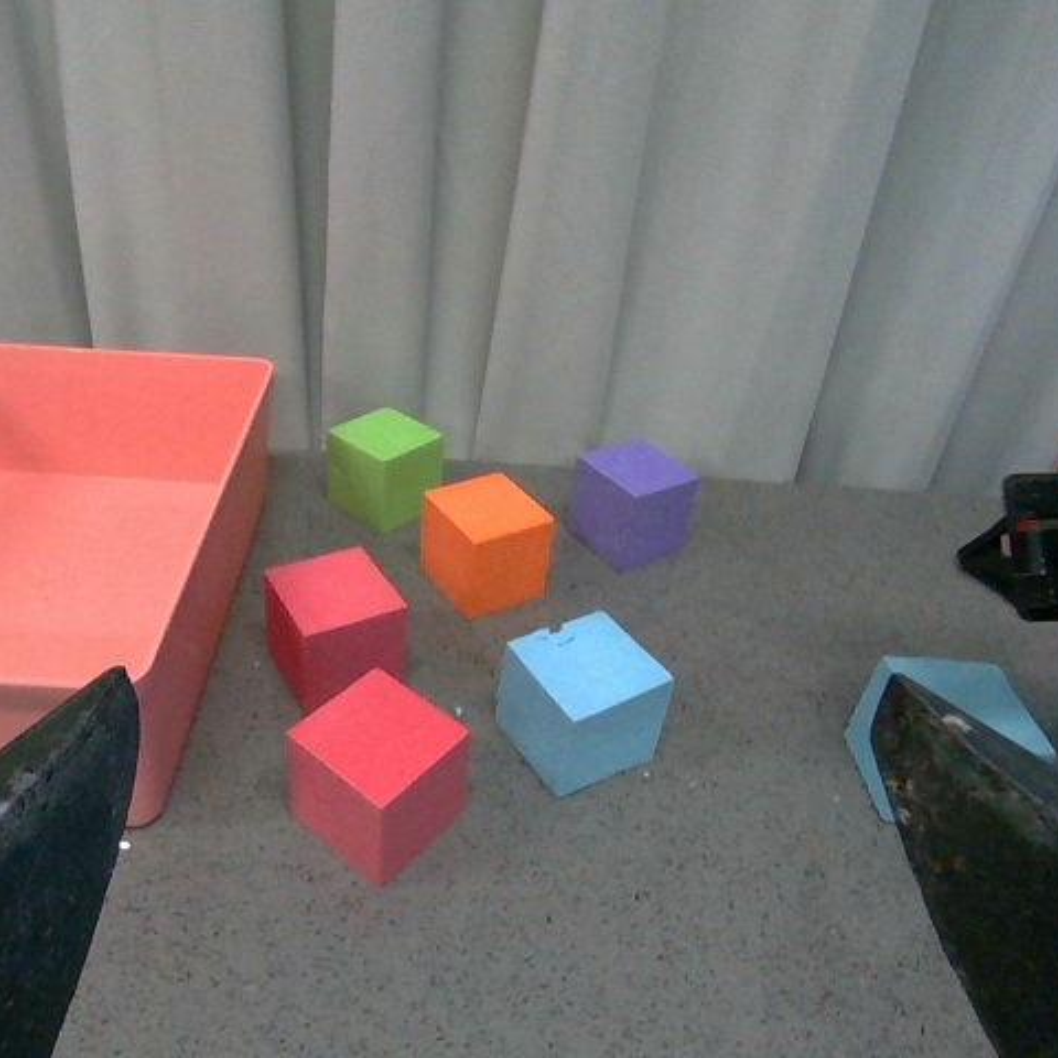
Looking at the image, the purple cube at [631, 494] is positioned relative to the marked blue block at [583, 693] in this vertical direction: up.
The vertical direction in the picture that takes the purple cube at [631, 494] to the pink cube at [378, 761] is down.
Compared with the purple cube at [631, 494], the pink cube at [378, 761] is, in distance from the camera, closer.
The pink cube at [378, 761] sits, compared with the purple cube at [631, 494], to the left in the photo.
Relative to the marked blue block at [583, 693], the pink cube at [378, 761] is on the left in the image.
